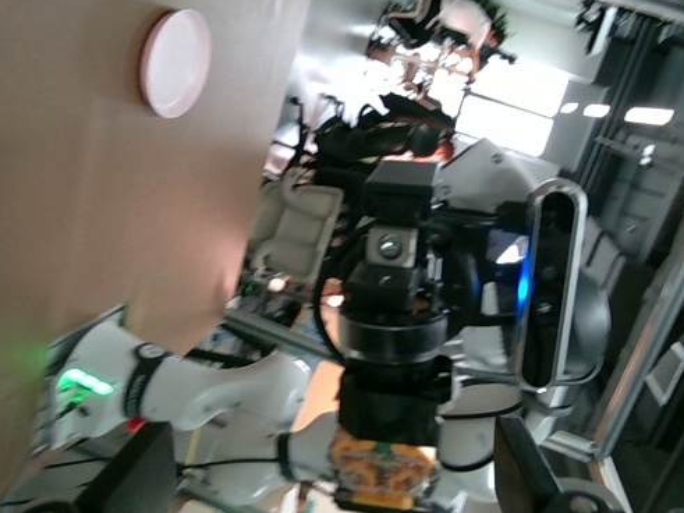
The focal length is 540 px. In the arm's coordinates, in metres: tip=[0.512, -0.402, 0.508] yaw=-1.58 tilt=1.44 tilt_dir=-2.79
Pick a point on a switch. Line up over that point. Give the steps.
Switch: pixel (376, 476)
Going straight down, the gripper lands: left of the image
Error right in the image ≈ -0.035 m (measured parallel to the ground, though from here the point appears right of the landing spot)
Error up in the image ≈ -0.195 m
Image right, in the arm's axes = (cos(yaw), sin(yaw)) = (cos(-1.58), sin(-1.58)) = (-0.009, -1.000)
Image up, in the arm's axes = (-sin(yaw), cos(yaw)) = (1.000, -0.009)
Move = error right × image right + error up × image up = -0.035 × (-0.009, -1.000) + (-0.195) × (1.000, -0.009) = (-0.195, 0.037) m
New position = tip + move = (0.512, -0.402) + (-0.195, 0.037) = (0.317, -0.365) m
Length of the move = √((-0.195)² + 0.037²) = 0.198 m
Lined up before the move (within 0.02 m)? 0.198 ≥ 0.02, so no
